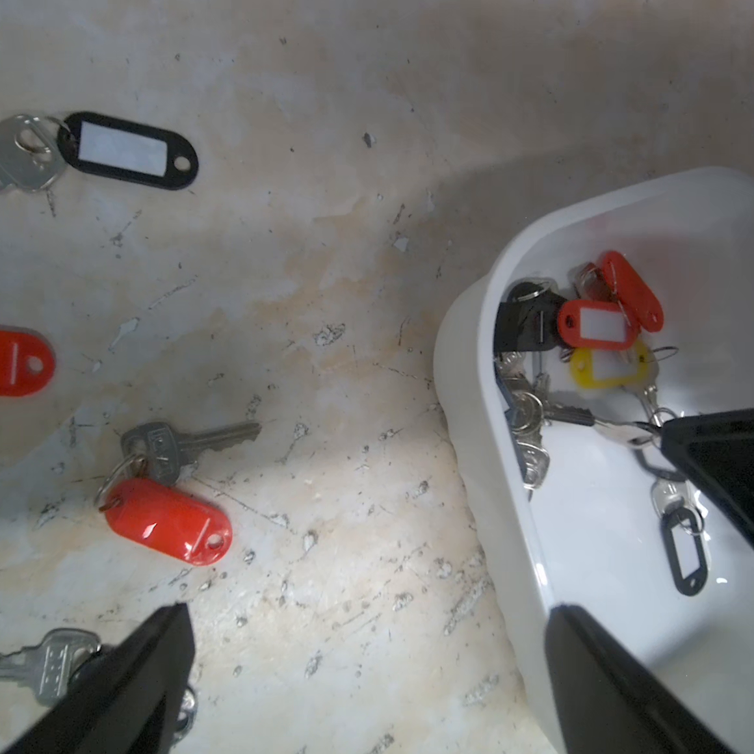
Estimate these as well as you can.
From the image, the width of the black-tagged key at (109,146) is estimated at 2.2 cm.
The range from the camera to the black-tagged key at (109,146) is 16.7 cm.
